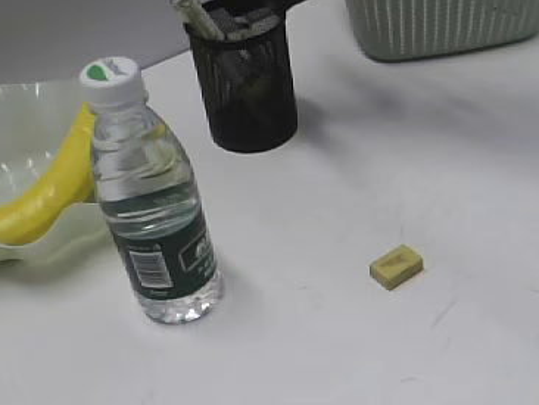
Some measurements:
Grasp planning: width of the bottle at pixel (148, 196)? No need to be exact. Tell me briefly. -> Maybe 6 cm.
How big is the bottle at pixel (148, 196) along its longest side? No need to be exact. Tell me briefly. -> Probably 17 cm.
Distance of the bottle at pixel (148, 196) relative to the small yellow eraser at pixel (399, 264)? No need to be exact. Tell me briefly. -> Roughly 17 cm.
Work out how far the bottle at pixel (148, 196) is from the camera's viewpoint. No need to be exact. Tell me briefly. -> Around 41 cm.
